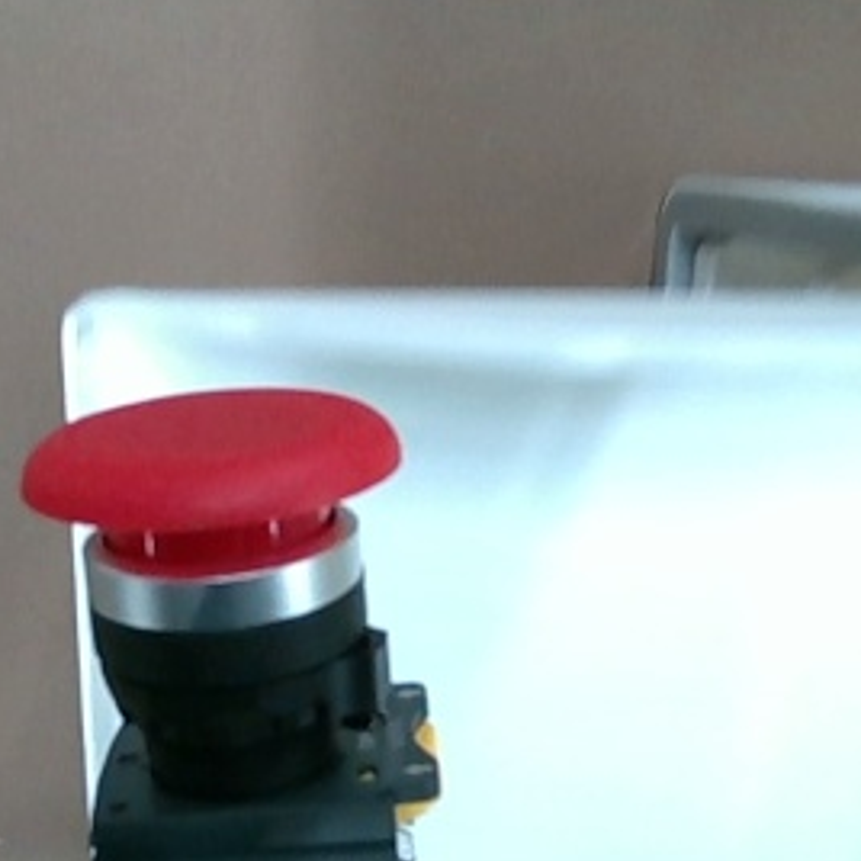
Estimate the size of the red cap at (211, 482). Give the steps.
Actual size ≈ 3.9 cm
Opposite edges: (28, 503), (398, 462)
Apparent size = √((398 − 28)² + (503 − 462)²) = 372 px
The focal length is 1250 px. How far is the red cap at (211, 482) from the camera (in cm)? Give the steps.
Distance = focal length × actual size / apparent size = 1250 × 3.9 / 372 = 13.1 cm
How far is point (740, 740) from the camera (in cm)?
28.8
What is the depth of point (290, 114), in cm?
34.8
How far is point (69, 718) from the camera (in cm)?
40.5
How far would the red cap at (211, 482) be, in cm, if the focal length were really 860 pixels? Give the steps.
Distance = focal length × actual size / apparent size = 860 × 3.9 / 372 = 9.0 cm
